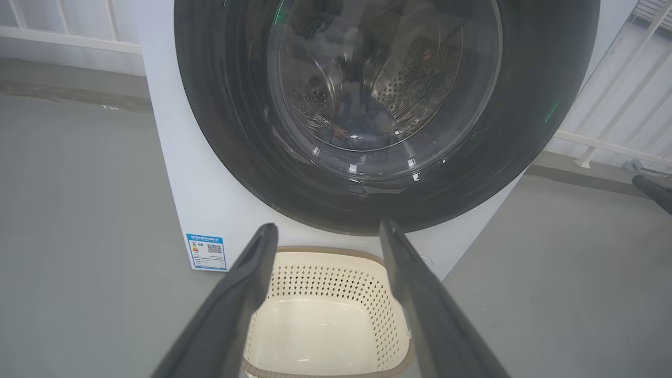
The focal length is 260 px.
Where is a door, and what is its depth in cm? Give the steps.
Pixel: (236, 130)
Opposite edges: (195, 118), (564, 118)
Size in the image = 564 − 195 = 369 px
True size ≈ 45.2 cm
Depth = focal length × true size ÷ size in the image = 260 × 45.2 ÷ 369 = 31.8 cm
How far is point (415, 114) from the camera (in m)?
0.389
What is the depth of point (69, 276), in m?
0.476
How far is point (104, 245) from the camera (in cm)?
54.8
